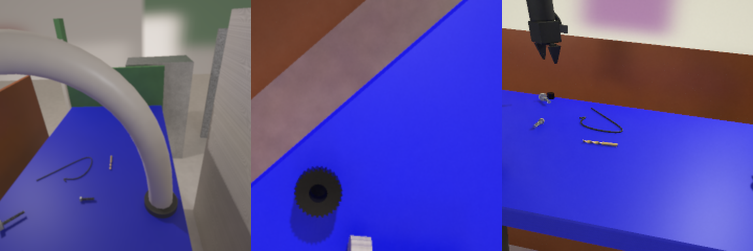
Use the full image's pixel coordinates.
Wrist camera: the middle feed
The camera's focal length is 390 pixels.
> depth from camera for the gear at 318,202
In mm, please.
~181 millimeters
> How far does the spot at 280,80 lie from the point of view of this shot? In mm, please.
~1118 millimeters
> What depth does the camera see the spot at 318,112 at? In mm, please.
~1132 millimeters
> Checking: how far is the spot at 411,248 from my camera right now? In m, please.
~0.204 meters
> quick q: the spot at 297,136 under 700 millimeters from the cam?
no
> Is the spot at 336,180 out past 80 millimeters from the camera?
yes
